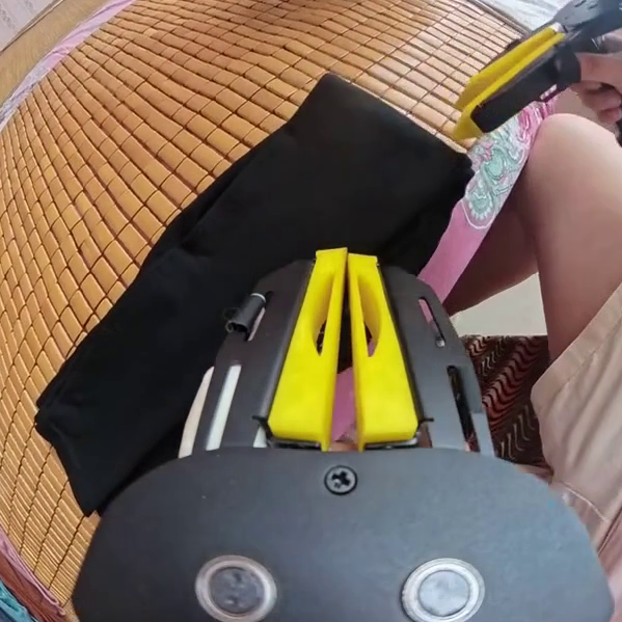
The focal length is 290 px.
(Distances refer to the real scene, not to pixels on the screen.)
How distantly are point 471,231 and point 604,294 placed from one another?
0.175 metres

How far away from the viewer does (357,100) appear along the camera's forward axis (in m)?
0.254

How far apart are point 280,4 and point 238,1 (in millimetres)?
108

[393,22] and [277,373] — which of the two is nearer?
[277,373]

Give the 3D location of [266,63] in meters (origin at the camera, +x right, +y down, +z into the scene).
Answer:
(-0.081, -0.359, 0.333)

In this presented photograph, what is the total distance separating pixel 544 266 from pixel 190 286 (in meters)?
0.438

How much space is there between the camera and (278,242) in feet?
0.942

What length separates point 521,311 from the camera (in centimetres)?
89.0

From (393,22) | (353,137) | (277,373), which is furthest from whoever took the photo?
(393,22)

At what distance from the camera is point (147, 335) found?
0.954 ft

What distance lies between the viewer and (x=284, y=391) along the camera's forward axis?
75 millimetres

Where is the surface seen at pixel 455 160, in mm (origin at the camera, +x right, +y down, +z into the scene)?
(138, -142, 233)

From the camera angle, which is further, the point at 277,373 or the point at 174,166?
the point at 174,166

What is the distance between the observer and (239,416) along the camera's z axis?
7.0 cm

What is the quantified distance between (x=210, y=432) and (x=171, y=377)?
10.07 inches

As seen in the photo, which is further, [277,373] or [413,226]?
[413,226]

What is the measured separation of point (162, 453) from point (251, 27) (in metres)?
0.651

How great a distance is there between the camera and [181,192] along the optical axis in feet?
1.079

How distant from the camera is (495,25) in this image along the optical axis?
11.97 inches

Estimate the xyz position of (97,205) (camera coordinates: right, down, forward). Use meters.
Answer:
(-0.317, -0.134, 0.348)

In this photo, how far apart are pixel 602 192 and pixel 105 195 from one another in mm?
664

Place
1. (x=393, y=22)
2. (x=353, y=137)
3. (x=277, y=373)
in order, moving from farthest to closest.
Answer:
(x=393, y=22), (x=353, y=137), (x=277, y=373)

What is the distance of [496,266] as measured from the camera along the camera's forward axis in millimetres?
508
